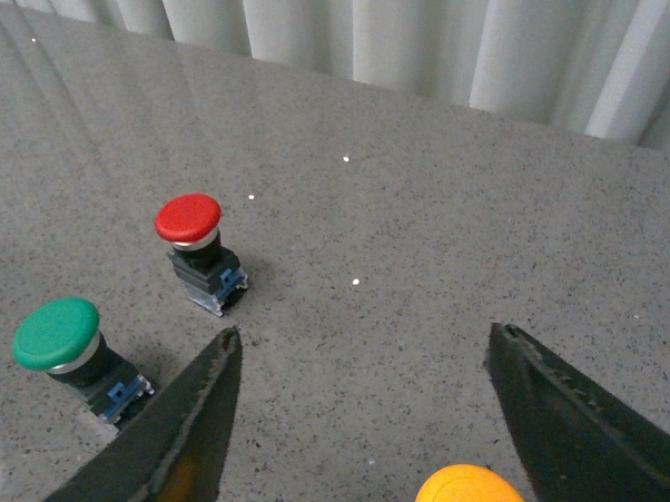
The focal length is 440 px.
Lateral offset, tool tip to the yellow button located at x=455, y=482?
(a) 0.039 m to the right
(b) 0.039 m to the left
(a)

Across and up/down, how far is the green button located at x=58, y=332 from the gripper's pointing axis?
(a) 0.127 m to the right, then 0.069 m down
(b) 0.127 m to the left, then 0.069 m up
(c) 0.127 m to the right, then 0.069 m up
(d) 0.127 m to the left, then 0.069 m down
(d)

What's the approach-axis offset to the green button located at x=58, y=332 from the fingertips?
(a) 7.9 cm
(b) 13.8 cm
(a)

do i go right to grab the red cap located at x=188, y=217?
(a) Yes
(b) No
(b)

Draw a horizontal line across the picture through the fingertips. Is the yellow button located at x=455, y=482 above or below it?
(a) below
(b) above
(a)

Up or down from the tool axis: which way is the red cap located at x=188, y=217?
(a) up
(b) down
(b)

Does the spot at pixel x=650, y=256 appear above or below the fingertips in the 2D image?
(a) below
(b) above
(b)

